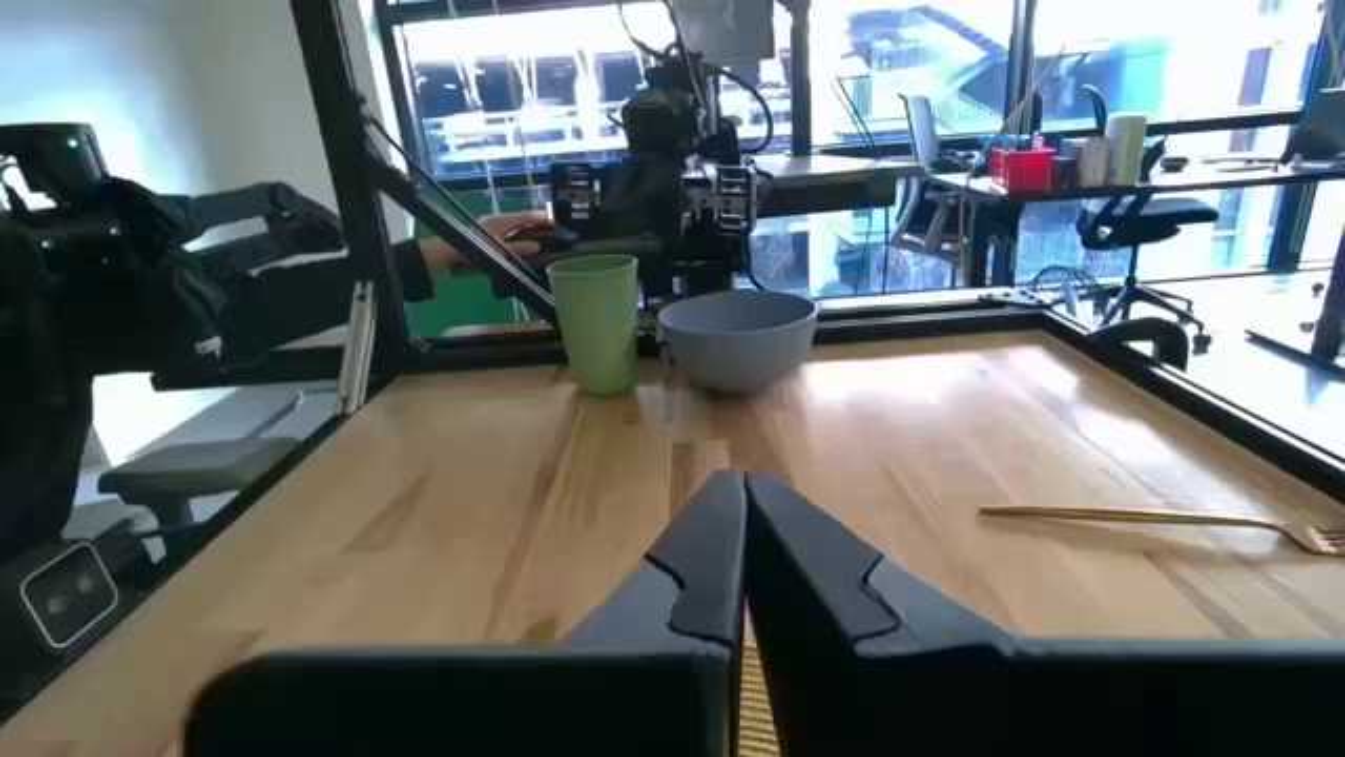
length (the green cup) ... 13.7 centimetres
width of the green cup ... 6.9 centimetres
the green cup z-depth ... 61.8 centimetres
